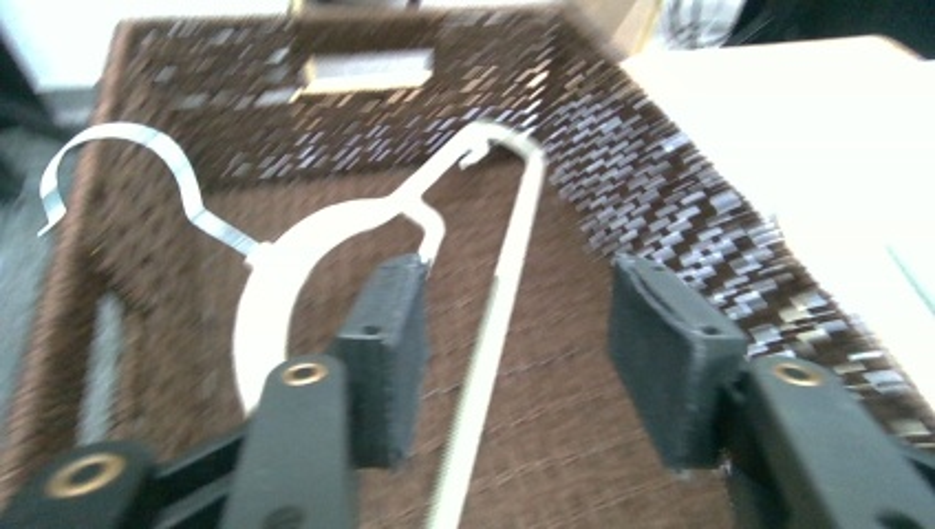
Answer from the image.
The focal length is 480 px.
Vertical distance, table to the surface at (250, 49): 10.2 centimetres
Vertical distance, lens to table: 25.2 centimetres
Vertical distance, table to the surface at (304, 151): 2.8 centimetres
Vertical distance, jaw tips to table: 15.9 centimetres
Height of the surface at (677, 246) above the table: 7.0 centimetres
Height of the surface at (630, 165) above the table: 7.7 centimetres
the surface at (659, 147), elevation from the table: 10.1 centimetres
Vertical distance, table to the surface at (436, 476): 0.0 centimetres
